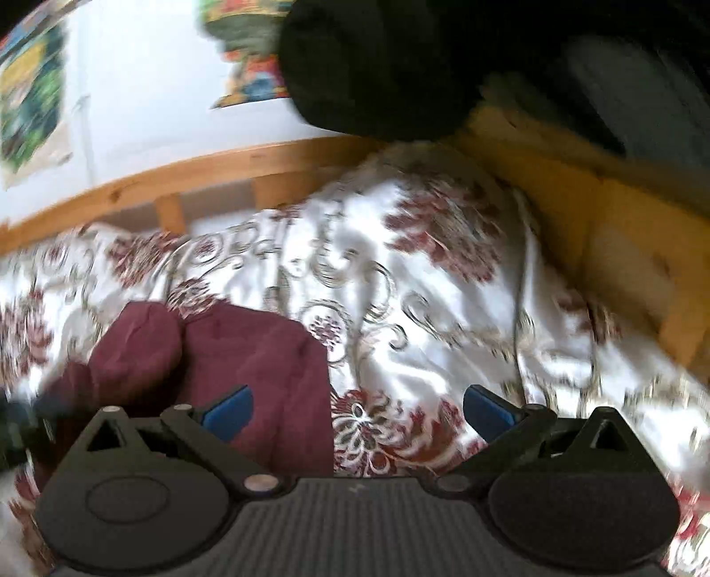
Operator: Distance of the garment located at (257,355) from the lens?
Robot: 31.8 centimetres
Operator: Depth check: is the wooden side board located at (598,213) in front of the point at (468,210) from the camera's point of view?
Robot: yep
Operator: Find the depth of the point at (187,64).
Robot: 42.7 centimetres
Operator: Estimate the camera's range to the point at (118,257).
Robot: 47.2 centimetres
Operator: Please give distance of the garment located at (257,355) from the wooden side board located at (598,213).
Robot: 39.4 centimetres
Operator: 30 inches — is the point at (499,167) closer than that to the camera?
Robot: yep
